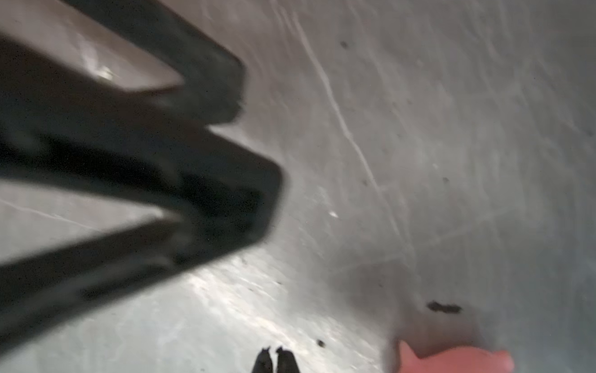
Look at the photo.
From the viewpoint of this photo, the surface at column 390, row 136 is 136 millimetres away.
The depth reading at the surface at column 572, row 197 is 128 millimetres.
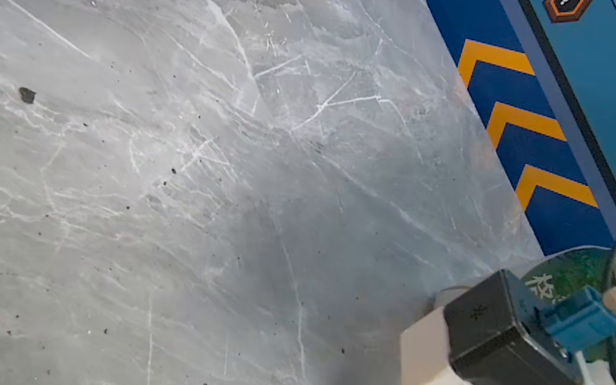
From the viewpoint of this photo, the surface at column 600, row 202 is 667 millimetres away.
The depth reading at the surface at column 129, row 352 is 190 millimetres.
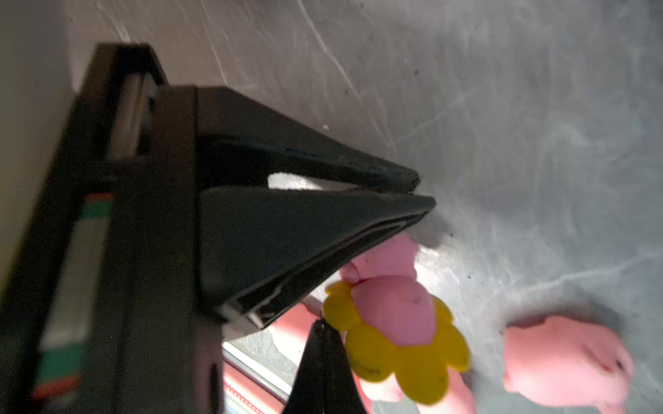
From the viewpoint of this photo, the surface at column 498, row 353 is 132 millimetres away.
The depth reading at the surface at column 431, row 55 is 100 millimetres.
